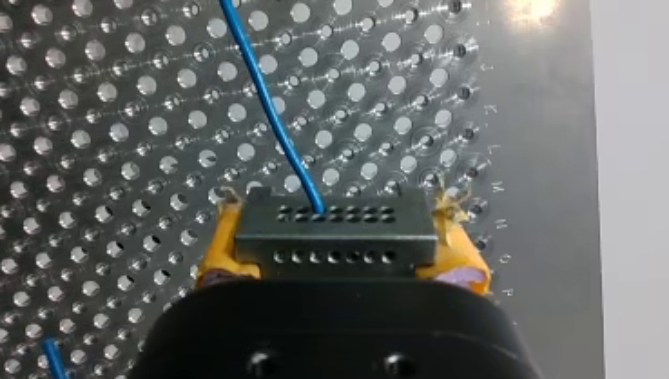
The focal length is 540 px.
**Question:** Distance of pixel column 573, row 160 from the lens?
A. 0.465 m
B. 0.279 m
**Answer:** B. 0.279 m

**Question:** In three-dimensional space, how far apart are pixel column 541, row 140 and pixel column 349, row 243?
A. 0.123 m
B. 0.054 m
C. 0.081 m
D. 0.187 m
**Answer:** D. 0.187 m

**Question:** For the log: distance between pixel column 457, row 262 and pixel column 590, row 4?
A. 0.355 m
B. 0.193 m
C. 0.652 m
D. 1.198 m
**Answer:** B. 0.193 m

